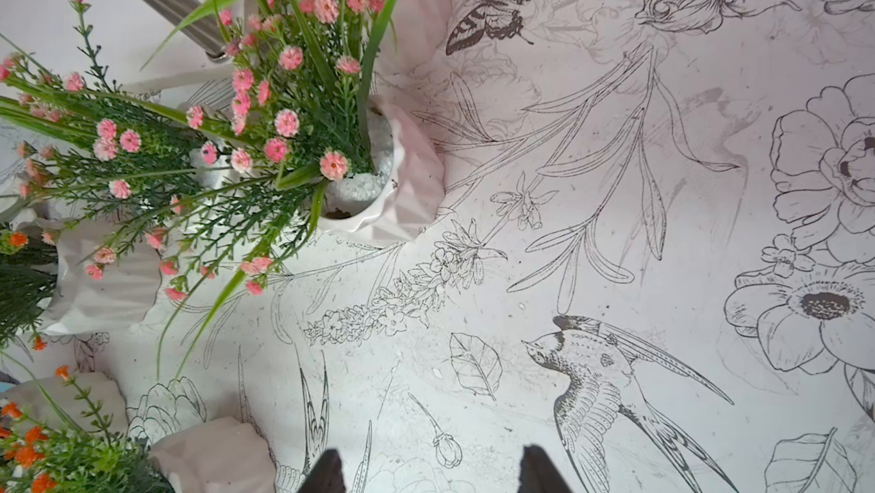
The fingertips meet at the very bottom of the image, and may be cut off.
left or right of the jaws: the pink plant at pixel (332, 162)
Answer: left
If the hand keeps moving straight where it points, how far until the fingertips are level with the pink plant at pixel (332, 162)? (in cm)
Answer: around 10.7 cm
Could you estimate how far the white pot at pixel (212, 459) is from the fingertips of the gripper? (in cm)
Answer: around 27.8 cm
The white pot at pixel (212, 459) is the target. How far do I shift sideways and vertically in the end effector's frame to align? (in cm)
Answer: left: 15.5 cm / down: 18.3 cm
